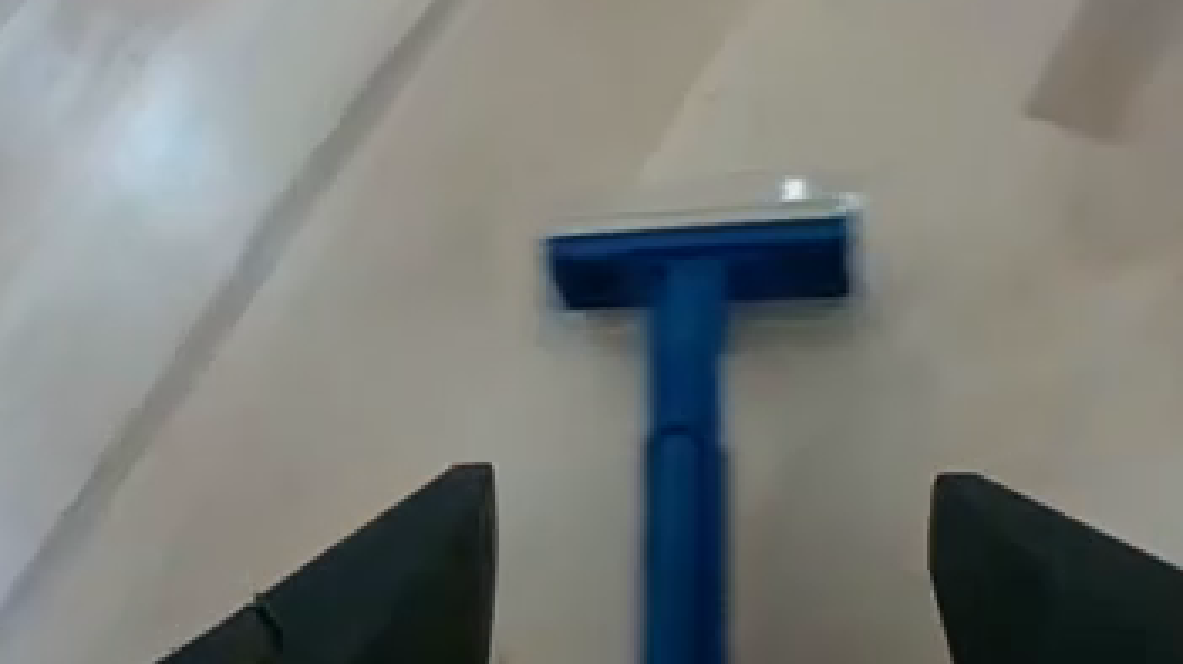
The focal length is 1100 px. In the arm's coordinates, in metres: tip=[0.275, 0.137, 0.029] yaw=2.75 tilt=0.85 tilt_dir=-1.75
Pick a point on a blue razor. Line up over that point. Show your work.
Blue razor: at (685, 382)
Going straight down, the gripper lands at: (739, 555)
Gap right in the image ≈ -0.005 m
Gap up in the image ≈ 0.020 m
Image right, in the arm's axes = (cos(yaw), sin(yaw)) = (cos(2.75), sin(2.75)) = (-0.924, 0.382)
Image up, in the arm's axes = (-sin(yaw), cos(yaw)) = (-0.382, -0.924)
Move = gap right · image right + gap up · image up = -0.005 · (-0.924, 0.382) + 0.020 · (-0.382, -0.924) = (-0.003, -0.020) m
Target = tip + move = (0.275, 0.137) + (-0.003, -0.020) = (0.272, 0.117) m
Distance to move = √((-0.003)² + (-0.020)²) = 0.02022 m
Lined up already (within 0.02 m)? 0.02022 ≥ 0.02, so no
